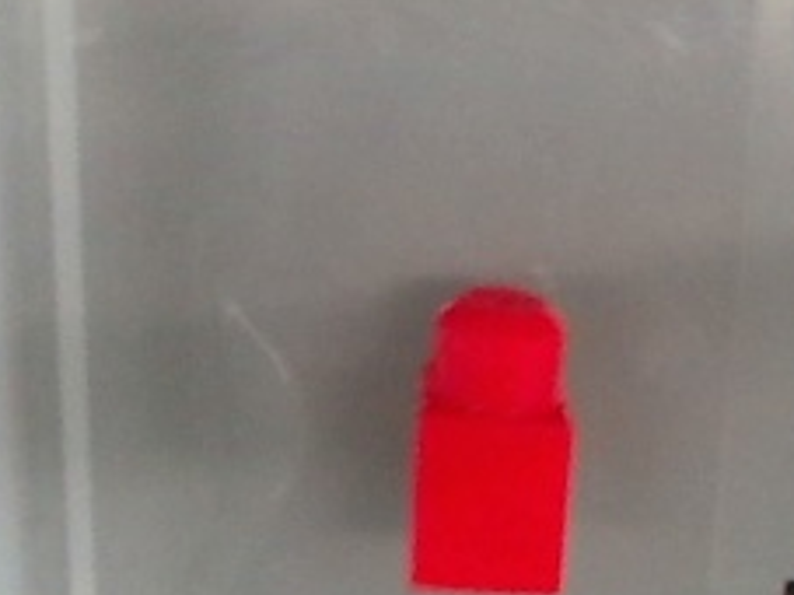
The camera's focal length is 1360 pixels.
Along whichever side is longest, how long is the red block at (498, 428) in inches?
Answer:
2.4 inches
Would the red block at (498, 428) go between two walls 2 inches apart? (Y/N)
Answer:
Y
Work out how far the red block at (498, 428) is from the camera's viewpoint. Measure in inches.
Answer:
10.4 inches
